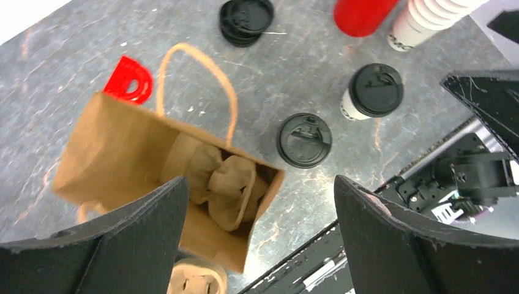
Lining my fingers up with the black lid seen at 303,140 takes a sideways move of 6.7 cm right.
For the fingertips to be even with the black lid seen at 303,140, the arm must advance 19.3 cm.
